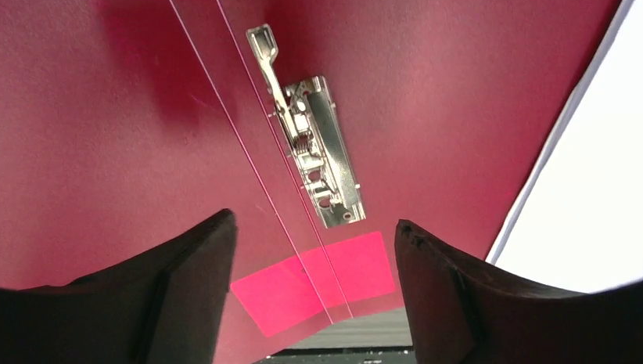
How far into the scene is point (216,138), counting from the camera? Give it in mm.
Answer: Somewhere near 184 mm.
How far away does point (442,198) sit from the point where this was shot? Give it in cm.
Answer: It's about 22.5 cm away.
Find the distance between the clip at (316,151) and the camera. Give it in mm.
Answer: 194 mm or so.
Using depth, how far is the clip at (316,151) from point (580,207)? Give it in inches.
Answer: That's roughly 8.0 in.
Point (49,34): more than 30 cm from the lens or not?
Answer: no
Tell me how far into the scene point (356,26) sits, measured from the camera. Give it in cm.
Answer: Around 15.8 cm.
